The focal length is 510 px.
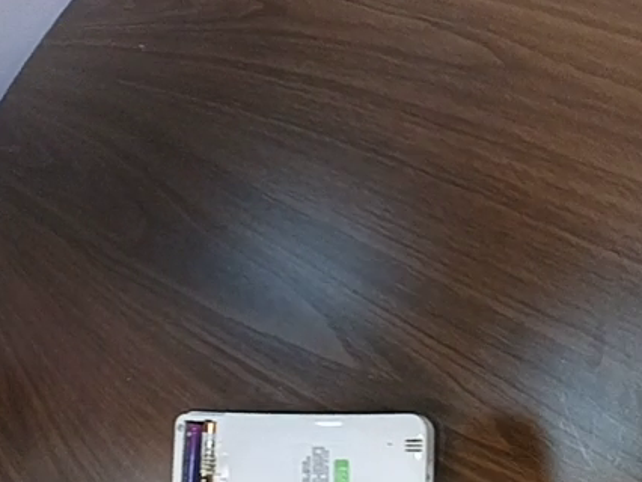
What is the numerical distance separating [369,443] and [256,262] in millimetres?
124

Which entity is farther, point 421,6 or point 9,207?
point 9,207

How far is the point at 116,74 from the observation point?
0.443 metres

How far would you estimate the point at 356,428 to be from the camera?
8.22 inches

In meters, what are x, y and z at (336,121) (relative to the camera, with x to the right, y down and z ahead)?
(0.009, -0.072, 0.301)

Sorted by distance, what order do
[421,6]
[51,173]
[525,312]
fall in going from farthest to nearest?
[51,173] > [421,6] > [525,312]

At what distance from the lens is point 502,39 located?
27.4cm

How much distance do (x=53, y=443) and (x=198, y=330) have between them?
0.493ft

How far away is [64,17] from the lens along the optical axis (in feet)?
1.925

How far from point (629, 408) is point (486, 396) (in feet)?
0.209

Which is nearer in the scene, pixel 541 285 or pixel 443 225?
pixel 541 285

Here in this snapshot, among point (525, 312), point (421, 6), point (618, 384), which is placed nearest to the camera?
point (618, 384)

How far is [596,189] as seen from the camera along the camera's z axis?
0.720ft

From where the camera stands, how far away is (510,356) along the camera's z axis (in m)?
0.209

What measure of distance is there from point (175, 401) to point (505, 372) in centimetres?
18.1

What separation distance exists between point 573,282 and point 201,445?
196 millimetres

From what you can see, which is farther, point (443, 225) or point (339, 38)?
point (339, 38)

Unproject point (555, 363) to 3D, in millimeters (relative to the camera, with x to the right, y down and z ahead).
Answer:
(101, 52, 199)

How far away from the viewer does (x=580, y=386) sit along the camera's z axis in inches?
7.51

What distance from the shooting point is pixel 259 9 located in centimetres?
38.3

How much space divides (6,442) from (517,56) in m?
0.453

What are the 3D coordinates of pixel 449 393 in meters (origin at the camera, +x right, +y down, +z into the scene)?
(0.057, 0.067, 0.214)

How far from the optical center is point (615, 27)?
0.246m
